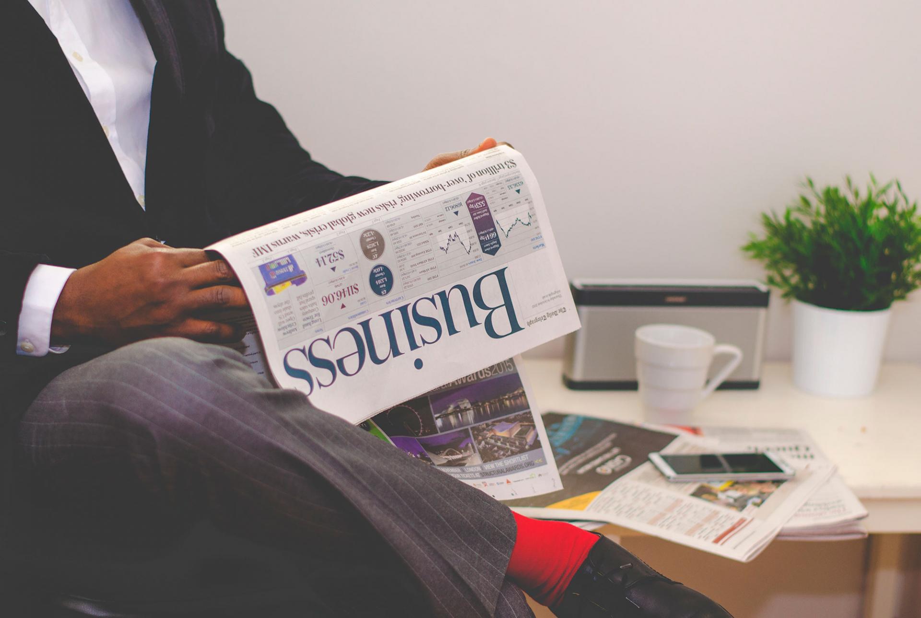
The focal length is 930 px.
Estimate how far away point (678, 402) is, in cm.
112.4
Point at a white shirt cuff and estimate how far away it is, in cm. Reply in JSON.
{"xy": [40, 310], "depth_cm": 79.2}
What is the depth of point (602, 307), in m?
1.196
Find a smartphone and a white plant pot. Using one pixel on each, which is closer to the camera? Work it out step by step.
Smartphone: pixel (723, 467), depth ~ 101.1 cm
White plant pot: pixel (837, 349), depth ~ 119.4 cm
Depths: 101.1 < 119.4
Answer: smartphone
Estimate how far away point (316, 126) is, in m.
1.230
